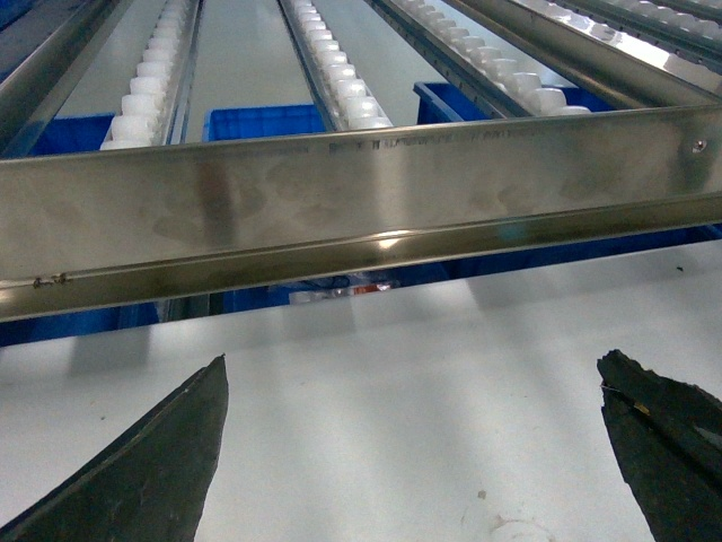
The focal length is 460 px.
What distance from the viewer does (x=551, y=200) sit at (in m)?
0.293

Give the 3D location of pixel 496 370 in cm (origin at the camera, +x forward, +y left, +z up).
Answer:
(35.3, -9.8, -6.9)

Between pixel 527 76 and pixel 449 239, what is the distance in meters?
0.186

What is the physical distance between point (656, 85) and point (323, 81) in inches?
10.10

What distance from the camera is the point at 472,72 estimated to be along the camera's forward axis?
0.424 metres

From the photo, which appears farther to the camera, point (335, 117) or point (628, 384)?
point (335, 117)

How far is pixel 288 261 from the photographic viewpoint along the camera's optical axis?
0.277 m

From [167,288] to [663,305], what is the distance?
1.346 feet

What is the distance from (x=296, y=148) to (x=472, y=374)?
0.217 metres

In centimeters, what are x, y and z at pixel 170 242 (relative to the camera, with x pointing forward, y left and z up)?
(24.5, 10.7, 2.1)

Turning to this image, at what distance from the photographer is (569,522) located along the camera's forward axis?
0.932 feet

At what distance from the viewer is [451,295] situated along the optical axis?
39.8cm

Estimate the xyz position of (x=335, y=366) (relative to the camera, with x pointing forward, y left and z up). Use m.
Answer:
(0.344, 0.026, -0.064)

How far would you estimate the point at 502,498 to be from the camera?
29.1 cm

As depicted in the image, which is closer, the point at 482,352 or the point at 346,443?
the point at 346,443

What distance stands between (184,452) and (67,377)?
0.993ft

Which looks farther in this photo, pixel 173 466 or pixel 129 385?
pixel 129 385

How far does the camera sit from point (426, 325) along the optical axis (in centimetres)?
37.5

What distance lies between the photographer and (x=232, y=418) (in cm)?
31.3

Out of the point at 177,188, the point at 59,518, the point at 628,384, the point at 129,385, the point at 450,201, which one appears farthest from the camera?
the point at 129,385

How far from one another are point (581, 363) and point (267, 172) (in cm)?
28.4

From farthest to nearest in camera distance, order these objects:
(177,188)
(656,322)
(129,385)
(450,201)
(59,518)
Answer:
1. (656,322)
2. (129,385)
3. (450,201)
4. (177,188)
5. (59,518)

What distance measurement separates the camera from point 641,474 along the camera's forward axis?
87mm
